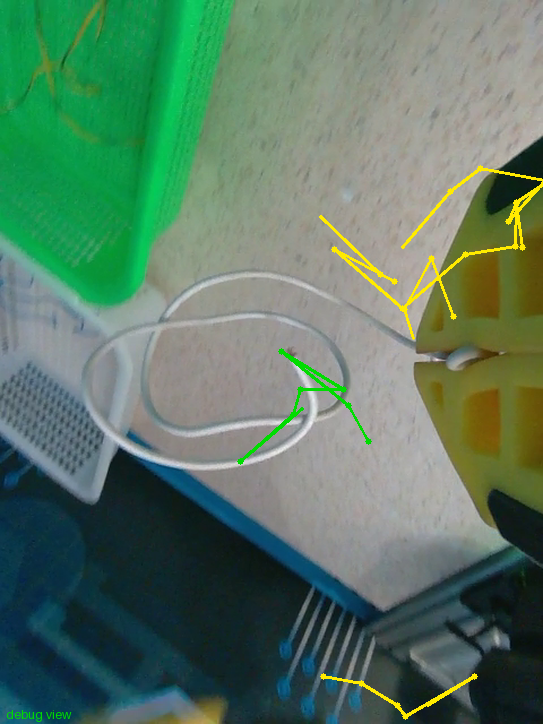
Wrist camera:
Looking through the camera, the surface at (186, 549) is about 63.9 cm away.
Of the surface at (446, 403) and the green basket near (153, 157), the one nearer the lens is the surface at (446, 403).
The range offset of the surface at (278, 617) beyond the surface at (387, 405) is 22.7 cm.
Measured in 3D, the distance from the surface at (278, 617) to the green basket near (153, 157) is 60.6 cm.
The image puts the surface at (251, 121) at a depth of 30.8 cm.
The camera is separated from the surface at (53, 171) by 39.5 cm.
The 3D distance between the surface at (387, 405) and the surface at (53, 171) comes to 36.5 cm.
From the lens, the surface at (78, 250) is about 36.2 cm away.
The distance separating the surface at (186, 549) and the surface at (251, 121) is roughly 56.2 cm.
